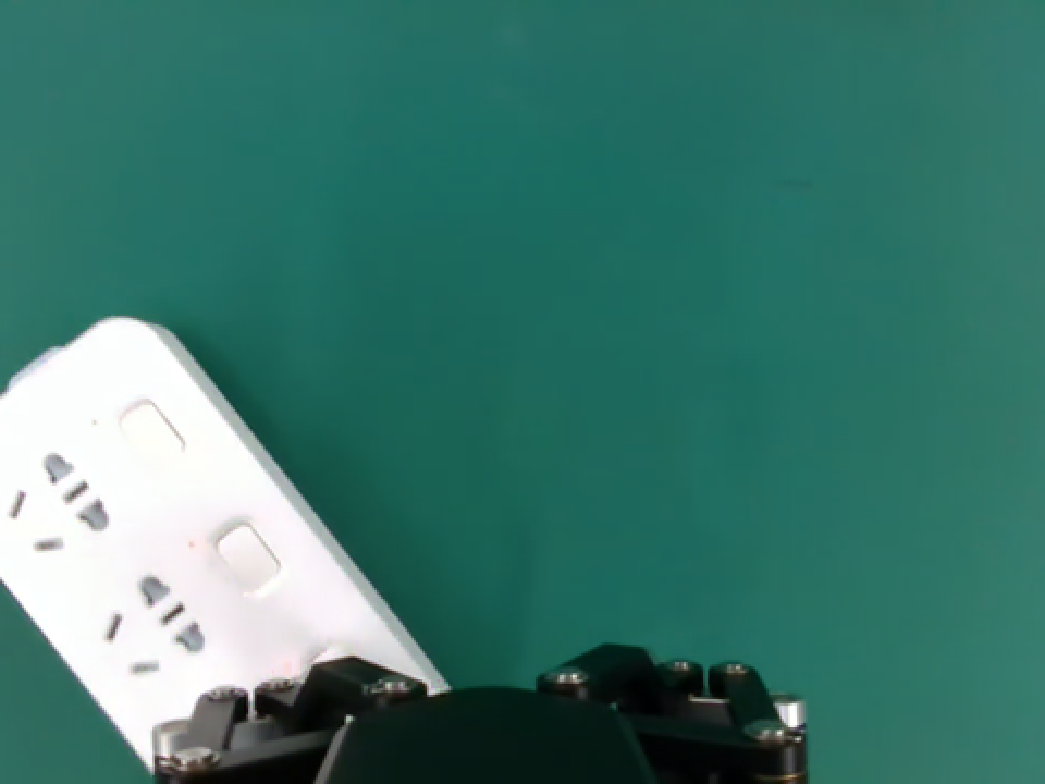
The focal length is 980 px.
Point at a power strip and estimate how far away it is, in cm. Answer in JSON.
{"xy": [92, 523], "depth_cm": 27.2}
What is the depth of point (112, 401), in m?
0.27
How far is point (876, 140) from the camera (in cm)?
31.0
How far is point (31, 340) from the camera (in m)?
0.29
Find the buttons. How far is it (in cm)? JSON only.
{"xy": [247, 558], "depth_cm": 27.4}
